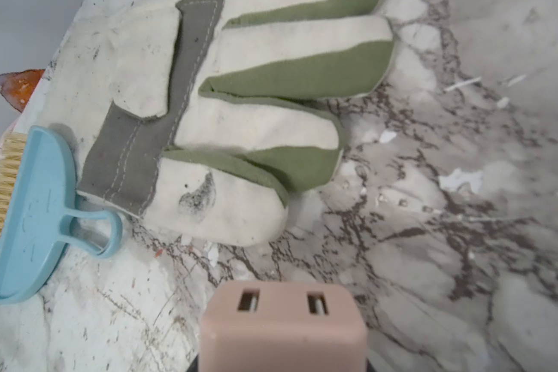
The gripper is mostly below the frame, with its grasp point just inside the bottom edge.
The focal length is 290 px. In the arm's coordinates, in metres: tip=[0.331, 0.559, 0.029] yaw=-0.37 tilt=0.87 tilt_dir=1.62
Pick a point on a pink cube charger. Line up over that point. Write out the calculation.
Pink cube charger: at (281, 334)
Spot straight below the gripper: (273, 370)
Offset right in the image ≈ 0.016 m
Offset up in the image ≈ 0.013 m
Image right, in the arm's axes = (cos(yaw), sin(yaw)) = (cos(-0.37), sin(-0.37)) = (0.932, -0.362)
Image up, in the arm's axes = (-sin(yaw), cos(yaw)) = (0.362, 0.932)
Move = offset right × image right + offset up × image up = 0.016 × (0.932, -0.362) + 0.013 × (0.362, 0.932) = (0.020, 0.006) m
Target = tip + move = (0.331, 0.559) + (0.020, 0.006) = (0.351, 0.565) m
Distance to move = √(0.020² + 0.006²) = 0.021 m
Already lined up (within 0.02 m)? 0.021 ≥ 0.02, so no
